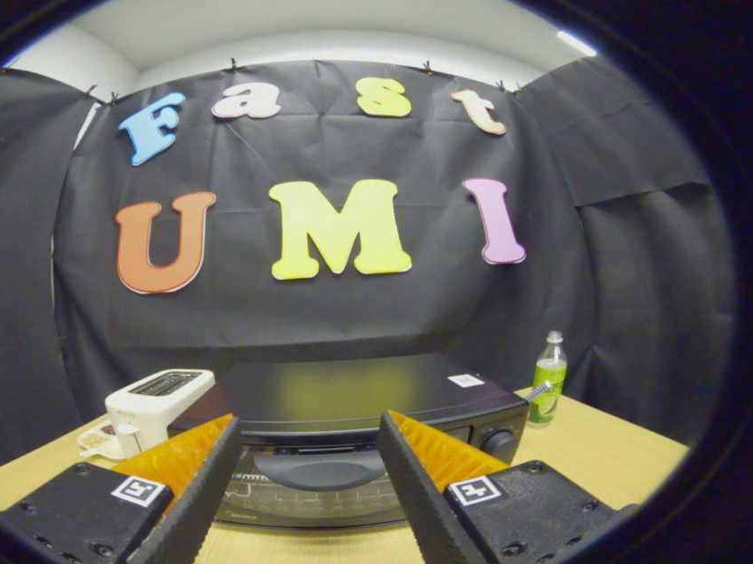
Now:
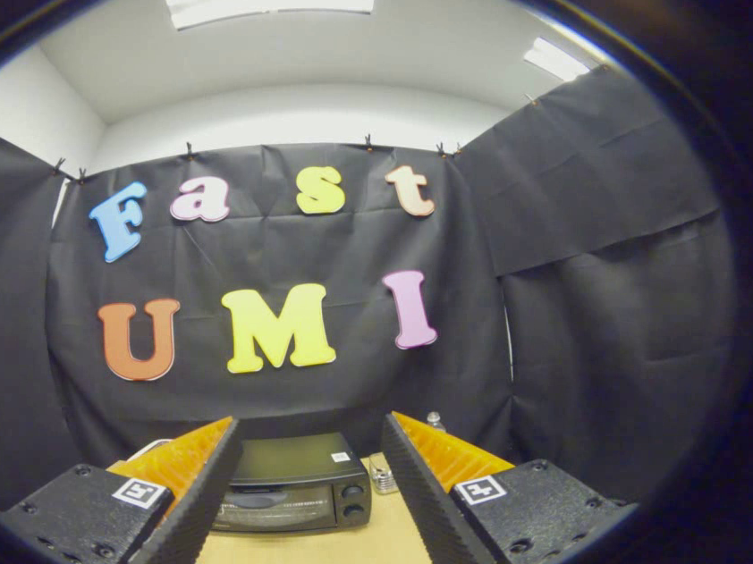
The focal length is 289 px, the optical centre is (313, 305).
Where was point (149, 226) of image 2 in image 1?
[186, 127]
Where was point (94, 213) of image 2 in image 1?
[124, 124]
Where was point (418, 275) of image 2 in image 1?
[500, 185]
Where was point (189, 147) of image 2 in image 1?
[233, 62]
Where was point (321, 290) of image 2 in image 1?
[391, 187]
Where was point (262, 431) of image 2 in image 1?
[317, 357]
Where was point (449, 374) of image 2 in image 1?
[534, 306]
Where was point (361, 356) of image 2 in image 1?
[442, 267]
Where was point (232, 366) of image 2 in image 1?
[278, 271]
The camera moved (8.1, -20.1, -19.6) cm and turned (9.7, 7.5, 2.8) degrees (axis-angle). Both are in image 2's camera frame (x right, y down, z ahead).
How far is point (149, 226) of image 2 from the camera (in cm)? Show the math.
Same point in image 1: (186, 127)
Lens distortion: too large to triangulate
Depth by eye ≈ 99.3 cm
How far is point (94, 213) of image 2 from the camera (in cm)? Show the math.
Same point in image 1: (124, 124)
Lens distortion: too large to triangulate
Depth by eye ≈ 95.8 cm
